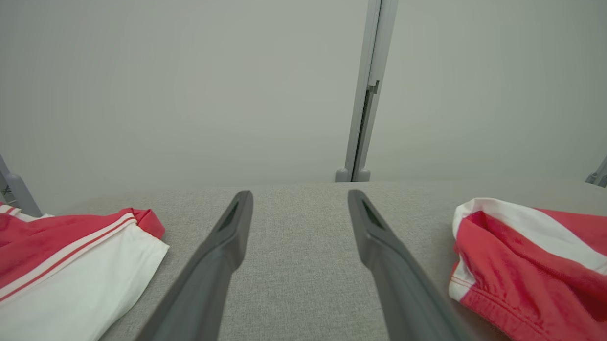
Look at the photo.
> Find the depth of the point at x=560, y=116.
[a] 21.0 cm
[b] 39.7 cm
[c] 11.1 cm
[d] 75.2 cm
d
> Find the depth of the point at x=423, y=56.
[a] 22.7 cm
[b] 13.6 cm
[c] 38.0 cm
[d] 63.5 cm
d
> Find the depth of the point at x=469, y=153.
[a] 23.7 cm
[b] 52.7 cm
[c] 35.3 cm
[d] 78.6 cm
d
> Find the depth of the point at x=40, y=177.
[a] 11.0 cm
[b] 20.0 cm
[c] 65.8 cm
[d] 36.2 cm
c
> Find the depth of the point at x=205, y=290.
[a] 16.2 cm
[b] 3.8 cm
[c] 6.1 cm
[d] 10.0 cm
c
